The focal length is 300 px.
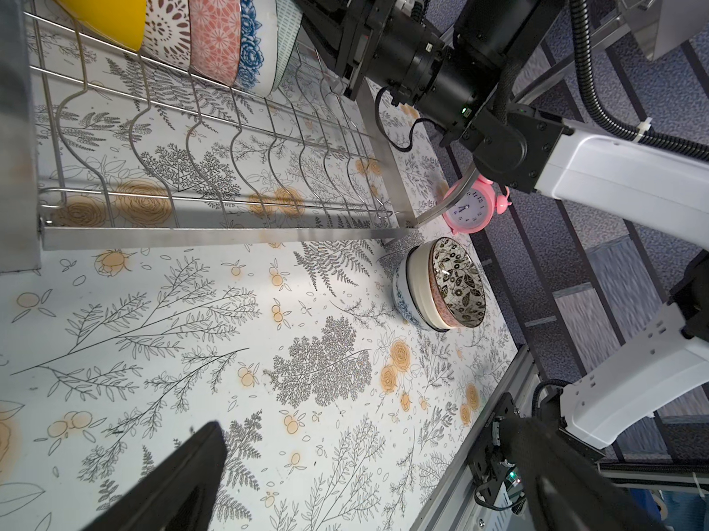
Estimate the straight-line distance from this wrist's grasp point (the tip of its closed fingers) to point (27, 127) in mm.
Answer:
162

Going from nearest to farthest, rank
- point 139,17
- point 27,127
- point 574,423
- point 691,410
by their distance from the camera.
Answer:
point 27,127 < point 139,17 < point 574,423 < point 691,410

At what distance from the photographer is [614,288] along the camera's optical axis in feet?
1.987

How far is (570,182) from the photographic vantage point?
9.85 inches

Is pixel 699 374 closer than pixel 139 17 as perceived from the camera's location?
No

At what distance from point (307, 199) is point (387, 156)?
0.149 m

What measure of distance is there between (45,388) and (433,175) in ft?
2.216

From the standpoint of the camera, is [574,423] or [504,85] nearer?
[504,85]

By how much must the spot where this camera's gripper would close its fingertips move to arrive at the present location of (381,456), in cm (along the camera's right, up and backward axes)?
(2.7, -15.0, -23.8)

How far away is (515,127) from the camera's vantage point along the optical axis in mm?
246

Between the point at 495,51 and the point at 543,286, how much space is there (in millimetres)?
605

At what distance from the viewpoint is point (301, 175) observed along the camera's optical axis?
393 millimetres

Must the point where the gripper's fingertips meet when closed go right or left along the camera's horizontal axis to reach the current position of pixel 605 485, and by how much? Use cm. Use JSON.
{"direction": "right", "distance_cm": 5.1}

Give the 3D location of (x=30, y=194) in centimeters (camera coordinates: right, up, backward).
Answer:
(-14.6, 3.0, -14.1)

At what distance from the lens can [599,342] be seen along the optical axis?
63.7 centimetres

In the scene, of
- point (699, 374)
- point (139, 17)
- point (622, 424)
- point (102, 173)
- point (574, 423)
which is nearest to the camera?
point (139, 17)

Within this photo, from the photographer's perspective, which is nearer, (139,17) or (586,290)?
(139,17)

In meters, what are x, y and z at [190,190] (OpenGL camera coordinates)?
(-0.153, 0.067, -0.288)

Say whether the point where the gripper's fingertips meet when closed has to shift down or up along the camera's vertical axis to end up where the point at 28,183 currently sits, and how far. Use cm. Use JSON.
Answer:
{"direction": "up", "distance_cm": 8.3}

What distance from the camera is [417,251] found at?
394mm

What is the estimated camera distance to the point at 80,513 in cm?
18.0

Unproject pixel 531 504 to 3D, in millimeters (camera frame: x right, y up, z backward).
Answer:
(50, -64, -83)

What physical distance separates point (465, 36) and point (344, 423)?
1.170 ft

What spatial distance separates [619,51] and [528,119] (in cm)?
54.8

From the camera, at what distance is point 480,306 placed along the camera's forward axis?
408mm

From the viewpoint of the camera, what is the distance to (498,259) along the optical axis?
754 millimetres

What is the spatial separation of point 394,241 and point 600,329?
1.727ft
